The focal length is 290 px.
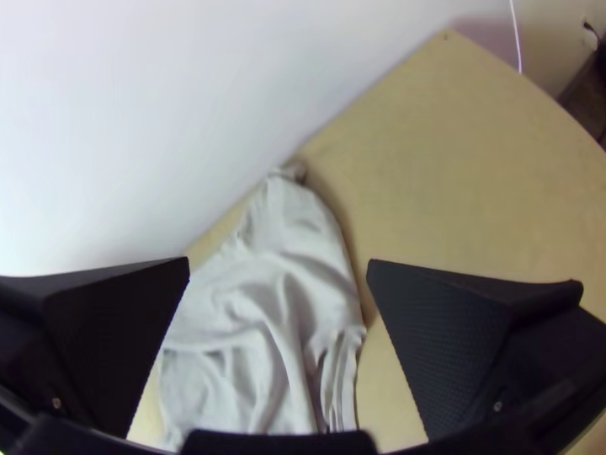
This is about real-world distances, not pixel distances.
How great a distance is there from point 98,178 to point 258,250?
12.68 inches

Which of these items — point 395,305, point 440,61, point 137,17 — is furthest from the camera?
point 440,61

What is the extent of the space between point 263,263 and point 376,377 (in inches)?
9.99

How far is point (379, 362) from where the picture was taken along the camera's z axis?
12.04 inches

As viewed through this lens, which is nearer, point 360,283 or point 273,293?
point 360,283

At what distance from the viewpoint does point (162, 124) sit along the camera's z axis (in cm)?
39.8

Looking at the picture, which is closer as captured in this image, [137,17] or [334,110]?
[137,17]

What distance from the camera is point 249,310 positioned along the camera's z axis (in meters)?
0.447

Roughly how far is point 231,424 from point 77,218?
49.7 cm

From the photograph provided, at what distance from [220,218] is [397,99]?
40.1 cm

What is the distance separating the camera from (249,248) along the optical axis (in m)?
0.494

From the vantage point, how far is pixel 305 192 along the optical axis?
450mm

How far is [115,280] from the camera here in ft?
0.199

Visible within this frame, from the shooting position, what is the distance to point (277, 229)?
0.467 m

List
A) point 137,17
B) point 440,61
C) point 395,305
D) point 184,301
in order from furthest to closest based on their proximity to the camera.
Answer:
point 184,301 > point 440,61 > point 137,17 > point 395,305

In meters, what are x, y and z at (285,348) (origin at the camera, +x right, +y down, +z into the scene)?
(-0.021, 0.172, 0.385)

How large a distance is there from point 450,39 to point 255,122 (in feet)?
1.200

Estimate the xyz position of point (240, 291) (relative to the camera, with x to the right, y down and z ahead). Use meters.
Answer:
(-0.104, 0.110, 0.473)

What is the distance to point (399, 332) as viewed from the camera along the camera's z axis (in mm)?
89

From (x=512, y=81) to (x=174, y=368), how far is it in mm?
779

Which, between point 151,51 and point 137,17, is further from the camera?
point 151,51

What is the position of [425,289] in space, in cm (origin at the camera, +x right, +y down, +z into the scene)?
(3.4, 1.8, 7.4)

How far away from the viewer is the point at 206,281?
1.769 feet
